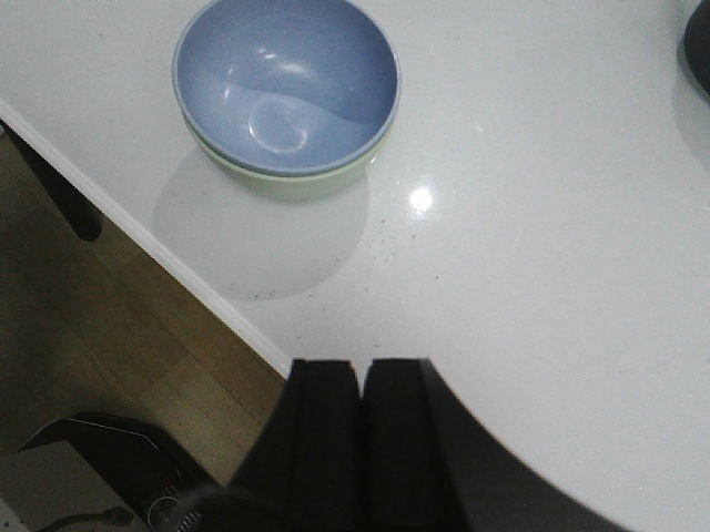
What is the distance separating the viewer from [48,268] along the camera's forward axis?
3.847ft

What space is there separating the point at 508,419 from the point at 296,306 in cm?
14.2

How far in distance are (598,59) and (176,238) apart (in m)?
0.36

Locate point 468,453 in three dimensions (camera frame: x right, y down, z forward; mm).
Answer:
(17, 30, 82)

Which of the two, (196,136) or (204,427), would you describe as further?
(204,427)

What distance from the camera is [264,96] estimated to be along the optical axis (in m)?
0.38

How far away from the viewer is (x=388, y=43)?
0.34m

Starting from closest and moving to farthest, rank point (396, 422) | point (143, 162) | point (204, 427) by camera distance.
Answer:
point (396, 422), point (143, 162), point (204, 427)

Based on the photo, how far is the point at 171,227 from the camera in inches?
14.11

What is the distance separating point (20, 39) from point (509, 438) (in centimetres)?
44.8

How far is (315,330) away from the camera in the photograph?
334mm

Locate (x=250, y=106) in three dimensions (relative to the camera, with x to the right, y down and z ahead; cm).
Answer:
(-7.0, -10.1, 37.7)

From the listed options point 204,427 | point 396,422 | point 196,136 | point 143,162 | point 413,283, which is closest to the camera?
point 396,422

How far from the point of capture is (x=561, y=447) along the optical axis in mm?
313

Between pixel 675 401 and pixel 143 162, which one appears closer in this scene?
pixel 675 401

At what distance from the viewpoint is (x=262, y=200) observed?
0.37 meters

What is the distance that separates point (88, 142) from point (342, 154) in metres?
0.18

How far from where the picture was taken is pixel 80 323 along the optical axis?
1.13 m

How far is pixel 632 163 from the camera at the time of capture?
0.41 metres

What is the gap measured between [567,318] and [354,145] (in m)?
0.18

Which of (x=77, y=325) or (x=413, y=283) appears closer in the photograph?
(x=413, y=283)

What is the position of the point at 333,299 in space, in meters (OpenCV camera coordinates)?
(-0.011, 0.029, 0.343)

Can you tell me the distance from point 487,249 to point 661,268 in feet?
0.38
